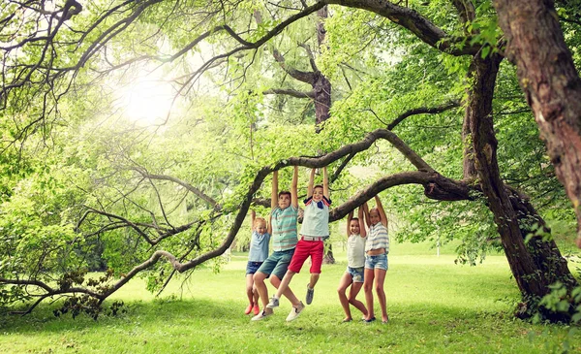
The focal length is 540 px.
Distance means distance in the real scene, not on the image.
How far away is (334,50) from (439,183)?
5745 mm

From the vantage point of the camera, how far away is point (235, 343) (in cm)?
744

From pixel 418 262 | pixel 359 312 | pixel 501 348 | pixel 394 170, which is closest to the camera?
pixel 501 348

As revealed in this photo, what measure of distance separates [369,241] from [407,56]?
6479 millimetres

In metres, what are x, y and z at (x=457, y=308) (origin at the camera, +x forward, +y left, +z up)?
(10.80, -3.32, -2.62)

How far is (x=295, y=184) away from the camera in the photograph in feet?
25.1

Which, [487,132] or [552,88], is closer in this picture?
[552,88]

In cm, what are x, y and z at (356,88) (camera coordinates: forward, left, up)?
(1259, -154, 204)

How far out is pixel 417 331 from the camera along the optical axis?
8266mm

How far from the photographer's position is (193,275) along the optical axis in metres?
23.8

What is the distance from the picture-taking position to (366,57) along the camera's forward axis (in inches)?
600

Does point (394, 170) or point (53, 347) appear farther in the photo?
point (394, 170)

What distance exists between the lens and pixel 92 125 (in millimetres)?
15547

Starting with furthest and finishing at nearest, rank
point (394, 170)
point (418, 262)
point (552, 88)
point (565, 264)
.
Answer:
point (418, 262)
point (394, 170)
point (565, 264)
point (552, 88)

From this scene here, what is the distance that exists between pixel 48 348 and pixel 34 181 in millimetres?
4312

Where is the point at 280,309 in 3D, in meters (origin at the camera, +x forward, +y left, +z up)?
(11.16, 0.21, -2.72)

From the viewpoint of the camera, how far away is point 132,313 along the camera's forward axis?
11.3m

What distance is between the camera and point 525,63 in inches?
105

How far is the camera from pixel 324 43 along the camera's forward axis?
15.0 m

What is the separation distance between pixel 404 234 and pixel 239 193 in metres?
6.86

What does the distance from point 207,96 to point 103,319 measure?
7166mm

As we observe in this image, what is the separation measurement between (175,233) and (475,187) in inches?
232

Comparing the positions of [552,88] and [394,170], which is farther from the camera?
[394,170]
